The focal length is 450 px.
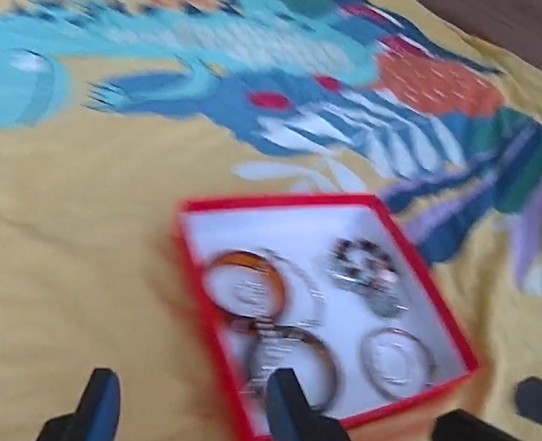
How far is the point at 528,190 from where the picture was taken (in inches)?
22.06

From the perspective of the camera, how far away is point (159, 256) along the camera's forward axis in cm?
35.9

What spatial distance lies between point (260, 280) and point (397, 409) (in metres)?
0.154

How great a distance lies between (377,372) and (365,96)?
501 millimetres

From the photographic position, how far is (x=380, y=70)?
79.1 cm

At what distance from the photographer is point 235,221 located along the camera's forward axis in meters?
0.397

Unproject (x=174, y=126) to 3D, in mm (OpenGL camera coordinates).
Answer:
(-110, 111, -503)

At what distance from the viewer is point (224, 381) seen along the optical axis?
28.1 cm

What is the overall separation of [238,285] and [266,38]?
598 mm

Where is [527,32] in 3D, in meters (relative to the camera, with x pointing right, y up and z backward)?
(0.667, 0.482, -0.924)

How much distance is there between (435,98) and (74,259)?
625 millimetres

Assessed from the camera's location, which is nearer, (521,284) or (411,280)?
(411,280)

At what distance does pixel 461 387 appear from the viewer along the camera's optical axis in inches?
13.26

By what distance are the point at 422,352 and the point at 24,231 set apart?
36.4cm

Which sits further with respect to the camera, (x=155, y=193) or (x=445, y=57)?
(x=445, y=57)

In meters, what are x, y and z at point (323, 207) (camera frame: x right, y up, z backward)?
(0.051, 0.013, -0.432)

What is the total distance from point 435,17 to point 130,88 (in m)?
0.800

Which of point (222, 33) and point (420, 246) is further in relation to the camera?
point (222, 33)

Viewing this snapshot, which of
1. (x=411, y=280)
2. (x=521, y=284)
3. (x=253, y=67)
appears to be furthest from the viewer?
(x=253, y=67)

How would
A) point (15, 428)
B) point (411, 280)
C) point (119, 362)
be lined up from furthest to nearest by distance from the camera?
point (411, 280) → point (119, 362) → point (15, 428)

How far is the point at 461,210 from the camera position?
0.513m

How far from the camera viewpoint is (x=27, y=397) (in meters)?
0.239

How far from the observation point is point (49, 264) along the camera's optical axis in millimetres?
326
